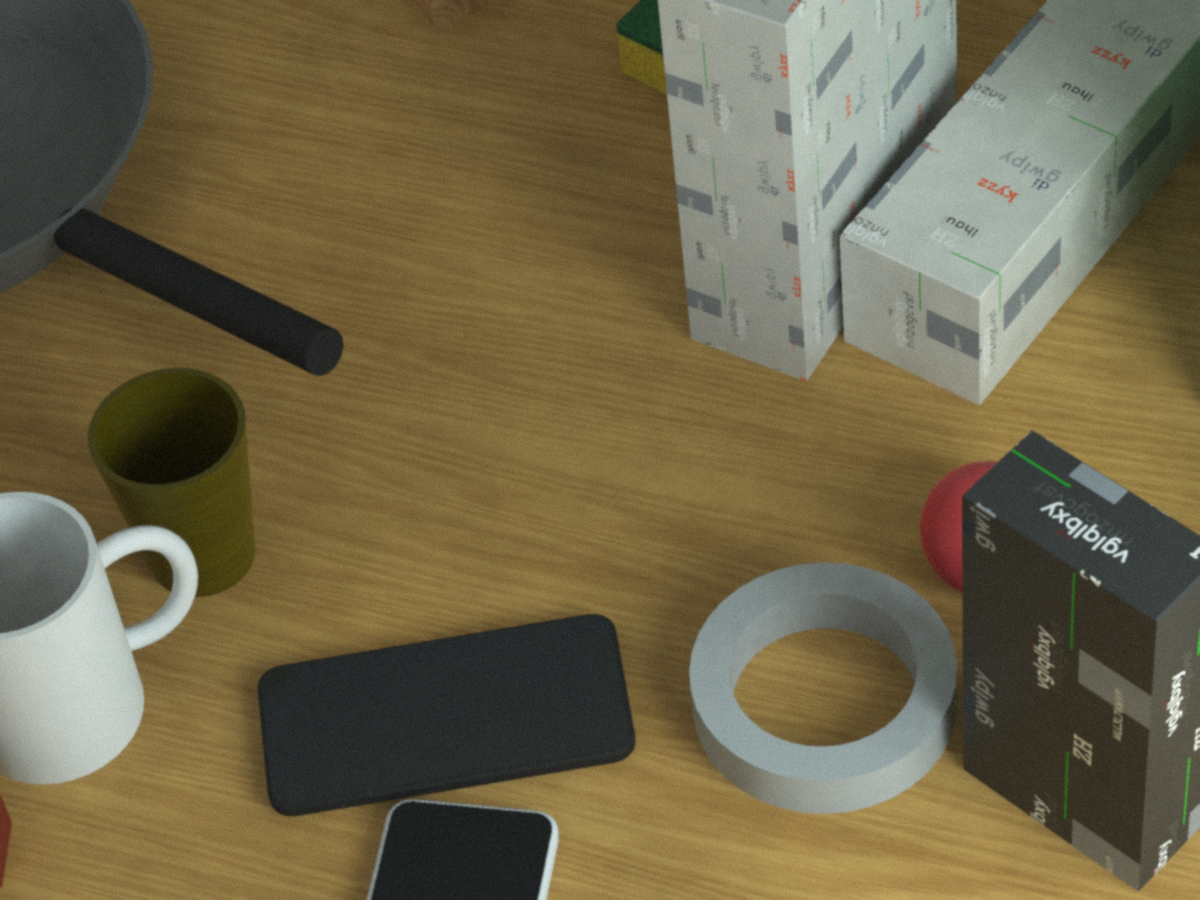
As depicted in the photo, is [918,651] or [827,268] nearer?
[918,651]

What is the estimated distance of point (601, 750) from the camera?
138.5cm

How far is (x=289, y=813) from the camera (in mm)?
1383

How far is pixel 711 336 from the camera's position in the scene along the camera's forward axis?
152.1 cm

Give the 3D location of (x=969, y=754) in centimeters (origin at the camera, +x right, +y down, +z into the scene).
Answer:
(14.7, 12.1, 136.1)

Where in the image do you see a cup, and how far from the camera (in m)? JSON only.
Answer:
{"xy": [174, 447], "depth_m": 1.459}

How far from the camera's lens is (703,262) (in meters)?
1.484

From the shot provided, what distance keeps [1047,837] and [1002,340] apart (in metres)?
0.240

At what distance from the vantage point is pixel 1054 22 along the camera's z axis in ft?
5.048

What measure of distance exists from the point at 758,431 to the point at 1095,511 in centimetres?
29.1

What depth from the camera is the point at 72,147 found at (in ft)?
5.370

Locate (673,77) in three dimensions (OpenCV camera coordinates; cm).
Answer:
(3.0, -15.3, 140.2)

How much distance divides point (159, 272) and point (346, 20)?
230 mm

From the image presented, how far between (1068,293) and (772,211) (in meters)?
0.168

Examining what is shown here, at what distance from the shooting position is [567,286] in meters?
1.558

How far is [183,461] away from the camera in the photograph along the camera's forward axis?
146.5 cm

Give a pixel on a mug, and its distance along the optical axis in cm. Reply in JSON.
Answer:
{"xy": [77, 649], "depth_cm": 135.4}

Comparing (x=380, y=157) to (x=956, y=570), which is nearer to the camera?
(x=956, y=570)

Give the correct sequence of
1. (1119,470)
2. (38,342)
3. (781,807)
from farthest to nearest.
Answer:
(38,342) → (1119,470) → (781,807)
